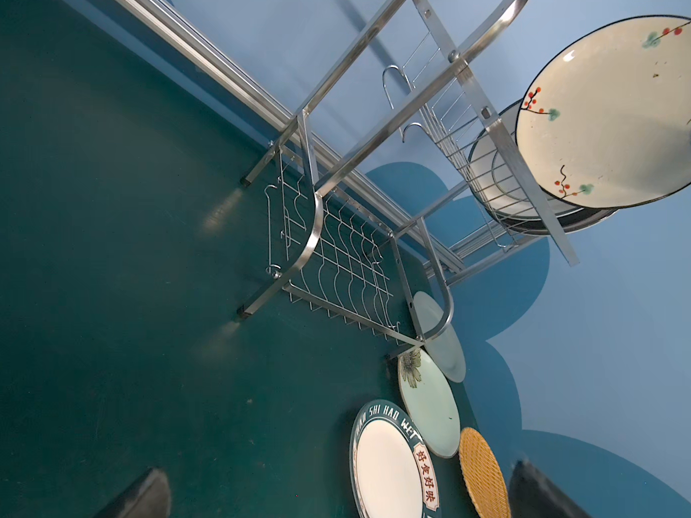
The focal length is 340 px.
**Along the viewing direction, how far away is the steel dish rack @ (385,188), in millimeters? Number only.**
774

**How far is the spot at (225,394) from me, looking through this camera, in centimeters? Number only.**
33.2

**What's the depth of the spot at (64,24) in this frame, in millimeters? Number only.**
406

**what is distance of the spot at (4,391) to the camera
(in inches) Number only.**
8.5

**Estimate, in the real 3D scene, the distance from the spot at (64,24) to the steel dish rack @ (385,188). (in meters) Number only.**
0.570

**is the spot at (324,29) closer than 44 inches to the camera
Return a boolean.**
true

